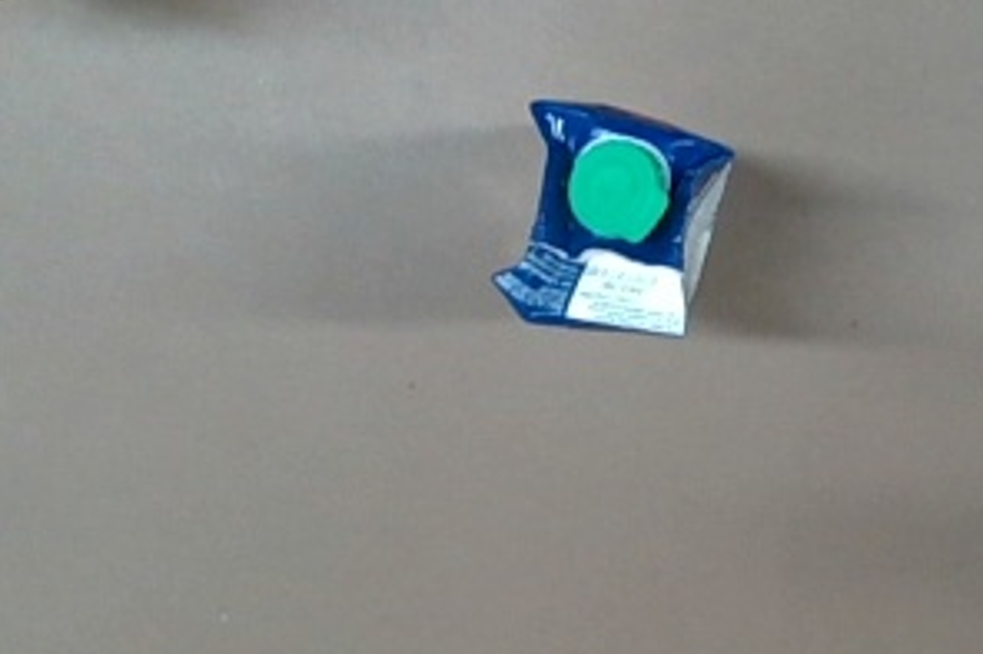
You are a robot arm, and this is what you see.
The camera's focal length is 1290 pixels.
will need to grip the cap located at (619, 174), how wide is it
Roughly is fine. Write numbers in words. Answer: Three centimetres
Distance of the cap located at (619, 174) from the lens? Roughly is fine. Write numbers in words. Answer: Forty-one centimetres
